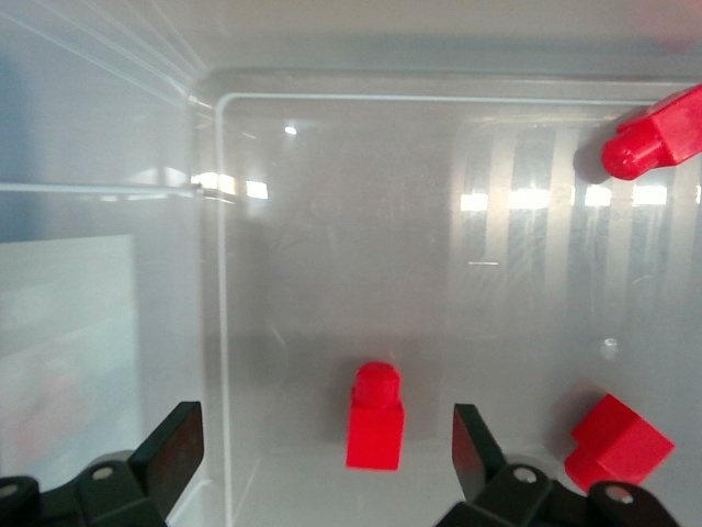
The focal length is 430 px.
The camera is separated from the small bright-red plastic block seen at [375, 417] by 23.9 centimeters.
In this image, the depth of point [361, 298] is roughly 26.7 centimeters.
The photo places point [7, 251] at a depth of 26.0 centimeters.
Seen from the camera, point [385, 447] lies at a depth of 24.0 centimeters.
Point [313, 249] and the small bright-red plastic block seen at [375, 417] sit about 10.6 centimeters from each other.
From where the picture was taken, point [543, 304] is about 26.7 centimeters away.
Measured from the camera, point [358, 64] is 24.7 centimeters away.
